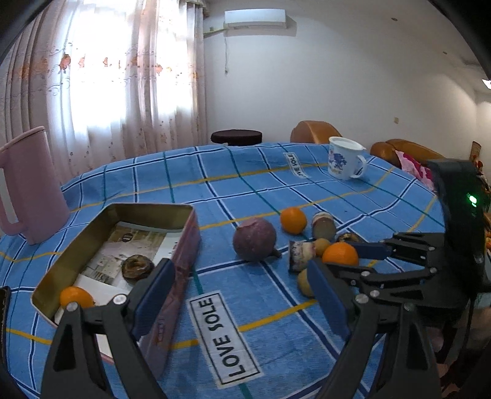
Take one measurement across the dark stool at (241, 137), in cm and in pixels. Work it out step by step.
Physical span ≈ 59.0 cm
Edges: (210, 137), (262, 137)
Apparent span = 262 − 210 = 52 px
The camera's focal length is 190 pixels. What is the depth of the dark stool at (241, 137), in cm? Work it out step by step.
Depth = focal length × physical span ÷ apparent span = 190 × 59.0 ÷ 52 = 215.6 cm
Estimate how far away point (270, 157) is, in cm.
44.9
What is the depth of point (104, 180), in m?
0.34
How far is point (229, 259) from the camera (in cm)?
21.5
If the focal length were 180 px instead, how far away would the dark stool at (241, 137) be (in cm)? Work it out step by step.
Depth = focal length × physical span ÷ apparent span = 180 × 59.0 ÷ 52 = 204.2 cm
